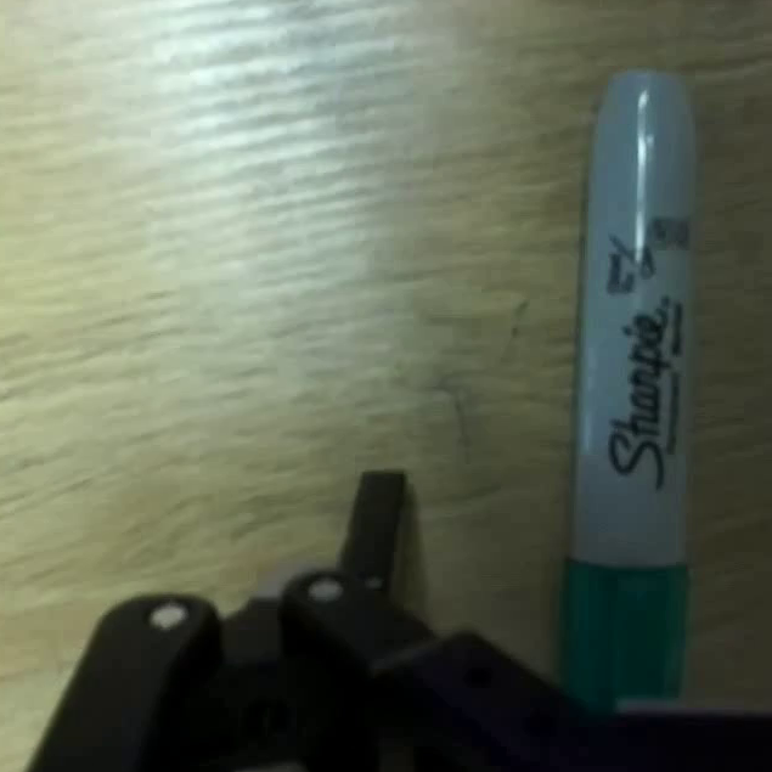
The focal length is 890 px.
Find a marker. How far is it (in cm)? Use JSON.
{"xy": [627, 575], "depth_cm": 15.6}
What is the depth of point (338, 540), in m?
0.17
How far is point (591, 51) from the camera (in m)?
0.16
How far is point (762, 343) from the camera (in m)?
0.17
